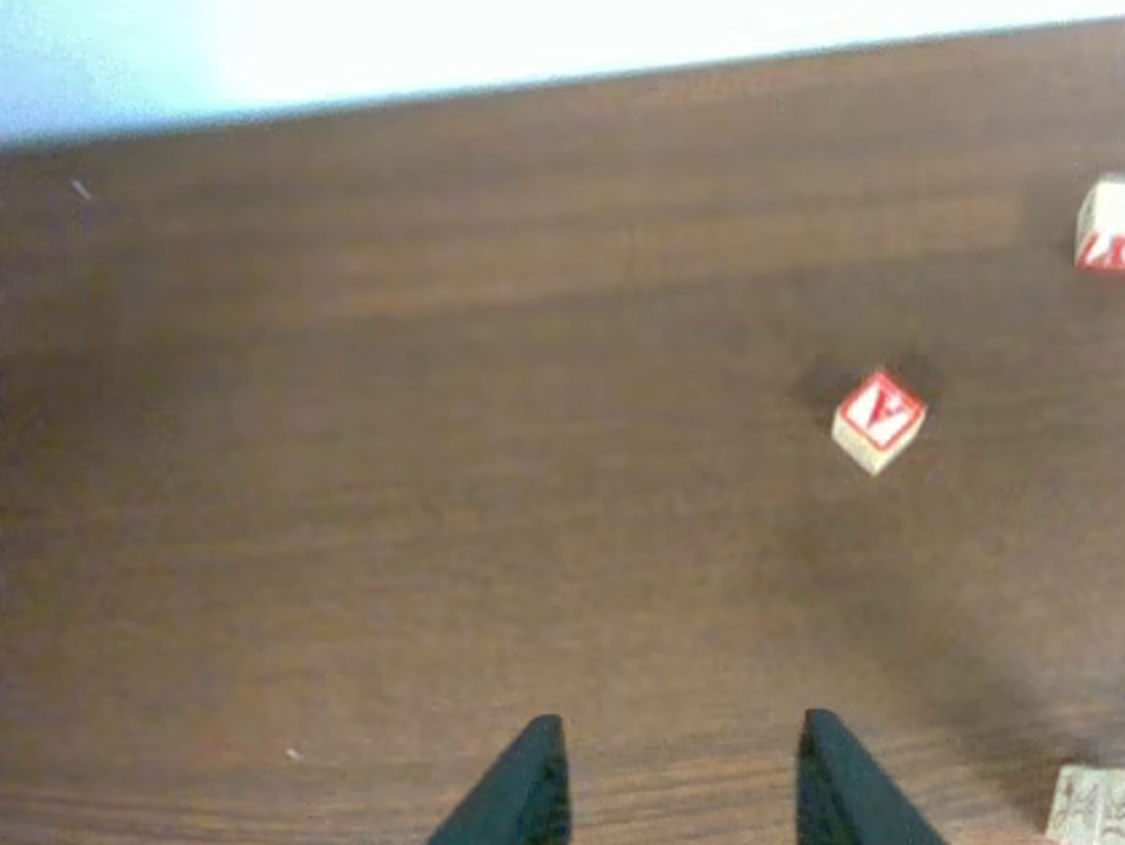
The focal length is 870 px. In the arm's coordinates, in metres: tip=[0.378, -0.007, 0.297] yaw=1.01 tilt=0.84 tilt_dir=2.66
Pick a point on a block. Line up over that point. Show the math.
Block: at (1123, 201)
Where the gripper would land: (747, 787)
Gap right in the image: about 0.193 m
Gap up in the image: about 0.274 m
Image right, in the arm's axes = (cos(yaw), sin(yaw)) = (cos(1.01), sin(1.01)) = (0.532, 0.847)
Image up, in the arm's axes = (-sin(yaw), cos(yaw)) = (-0.847, 0.532)
Move = gap right * image right + gap up * image up = 0.193 * (0.532, 0.847) + 0.274 * (-0.847, 0.532) = (-0.129, 0.309) m
Goal = tip + move = (0.378, -0.007) + (-0.129, 0.309) = (0.249, 0.302) m
Distance to move = sqrt((-0.129)^2 + 0.309^2) = 0.335 m
Lined up already (within 0.02 m)? 0.335 >= 0.02, so no
